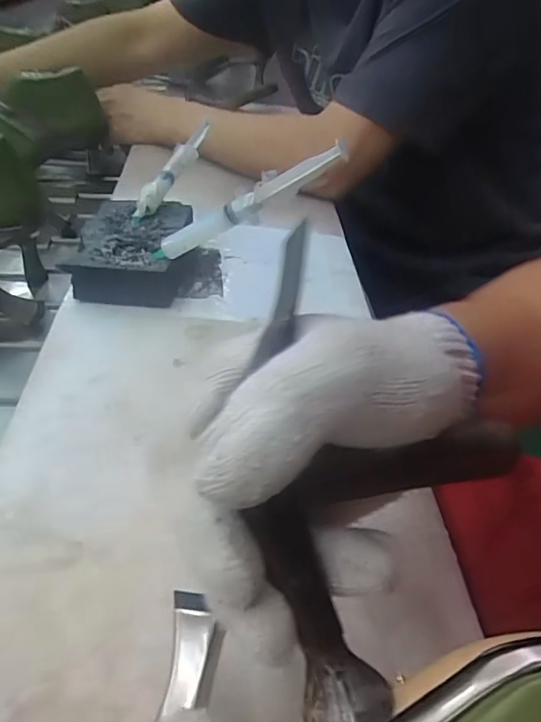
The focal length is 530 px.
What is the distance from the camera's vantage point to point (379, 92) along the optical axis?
1.774 ft

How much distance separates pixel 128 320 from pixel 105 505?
16.9cm

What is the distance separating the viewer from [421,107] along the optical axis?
1.812 feet

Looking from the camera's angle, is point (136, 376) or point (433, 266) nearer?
point (136, 376)

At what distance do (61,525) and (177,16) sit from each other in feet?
2.26

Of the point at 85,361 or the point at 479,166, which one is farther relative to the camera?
the point at 479,166

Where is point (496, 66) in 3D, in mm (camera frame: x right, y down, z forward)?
(251, -328, 591)

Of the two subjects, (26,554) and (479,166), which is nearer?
(26,554)

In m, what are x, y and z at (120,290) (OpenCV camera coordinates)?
(-0.115, -0.054, 0.407)

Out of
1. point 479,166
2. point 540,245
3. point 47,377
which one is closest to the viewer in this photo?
point 47,377

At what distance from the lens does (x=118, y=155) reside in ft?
2.56

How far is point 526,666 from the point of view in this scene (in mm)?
167

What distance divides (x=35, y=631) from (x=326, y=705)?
0.14 m

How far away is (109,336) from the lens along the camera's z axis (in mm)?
388

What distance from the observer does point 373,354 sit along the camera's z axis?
16.9 centimetres

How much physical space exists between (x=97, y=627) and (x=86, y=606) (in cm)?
1.1

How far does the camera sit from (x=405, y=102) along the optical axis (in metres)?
0.55

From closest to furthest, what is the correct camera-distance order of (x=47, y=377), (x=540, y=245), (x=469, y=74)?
(x=47, y=377) < (x=469, y=74) < (x=540, y=245)

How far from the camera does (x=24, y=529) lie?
0.27 m

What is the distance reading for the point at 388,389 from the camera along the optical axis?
17.0 cm

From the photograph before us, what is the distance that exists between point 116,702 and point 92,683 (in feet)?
0.04

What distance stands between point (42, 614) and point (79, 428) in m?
0.11

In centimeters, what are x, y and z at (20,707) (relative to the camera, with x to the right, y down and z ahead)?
(-9.8, 13.5, 20.8)
